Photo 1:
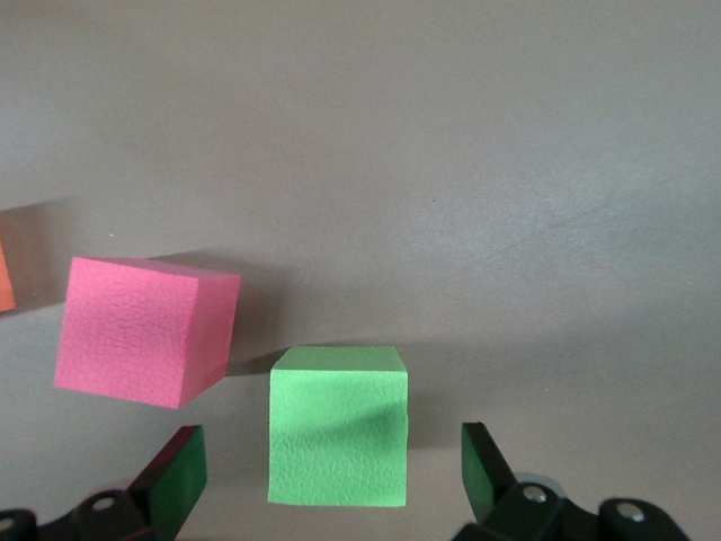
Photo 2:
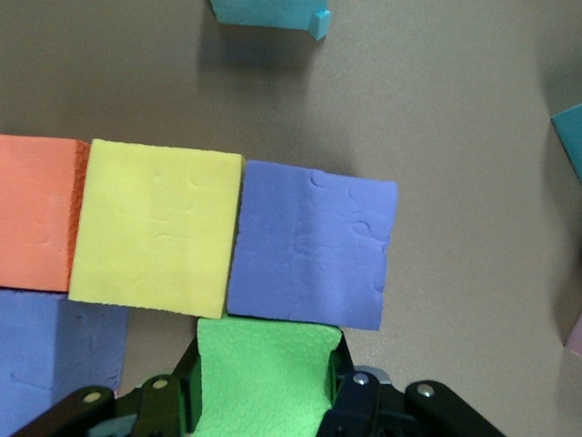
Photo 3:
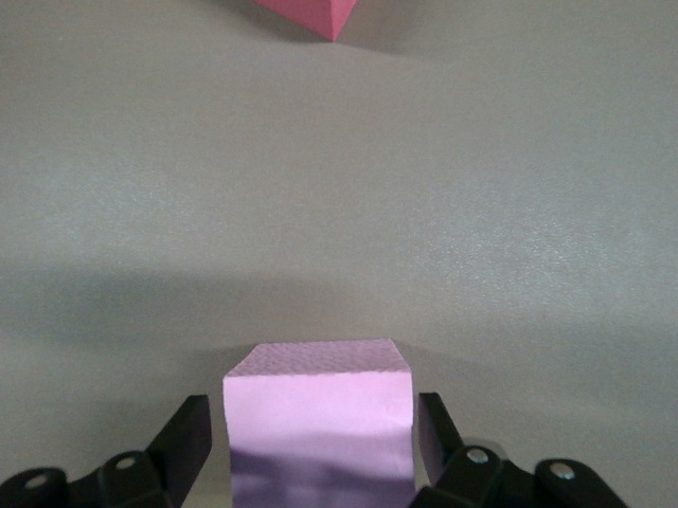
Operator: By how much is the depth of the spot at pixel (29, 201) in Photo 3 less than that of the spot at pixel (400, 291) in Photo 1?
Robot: 2.4 inches
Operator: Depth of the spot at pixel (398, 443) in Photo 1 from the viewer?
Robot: 7.5 inches
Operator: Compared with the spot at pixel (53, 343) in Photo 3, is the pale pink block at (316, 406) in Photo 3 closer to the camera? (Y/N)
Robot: Y
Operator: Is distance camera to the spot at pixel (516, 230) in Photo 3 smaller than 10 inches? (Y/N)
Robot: Y
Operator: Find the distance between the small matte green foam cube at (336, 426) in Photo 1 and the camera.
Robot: 7.5 inches
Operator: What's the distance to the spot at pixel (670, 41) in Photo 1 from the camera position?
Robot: 9.6 inches
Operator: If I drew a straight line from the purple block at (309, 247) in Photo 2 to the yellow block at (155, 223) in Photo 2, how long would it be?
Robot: 2.3 inches
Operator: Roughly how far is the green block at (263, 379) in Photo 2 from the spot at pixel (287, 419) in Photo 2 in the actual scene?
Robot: 0.7 inches
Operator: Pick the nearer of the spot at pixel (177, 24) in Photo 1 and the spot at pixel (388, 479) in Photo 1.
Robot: the spot at pixel (388, 479) in Photo 1
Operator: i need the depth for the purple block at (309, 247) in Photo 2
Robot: 5.2 inches
